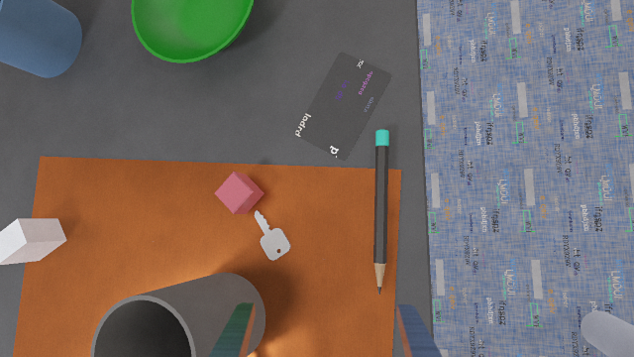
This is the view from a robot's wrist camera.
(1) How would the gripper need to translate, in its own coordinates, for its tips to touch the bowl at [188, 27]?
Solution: 0.140 metres to the left; 0.075 metres up; 0.320 metres forward
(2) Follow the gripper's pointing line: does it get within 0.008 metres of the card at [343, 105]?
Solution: No
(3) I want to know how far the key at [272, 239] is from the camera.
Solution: Roughly 0.334 metres
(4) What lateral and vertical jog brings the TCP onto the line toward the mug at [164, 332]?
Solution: 0.134 metres to the left; 0.161 metres down
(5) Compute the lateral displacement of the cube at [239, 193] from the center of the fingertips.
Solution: 0.074 metres to the left
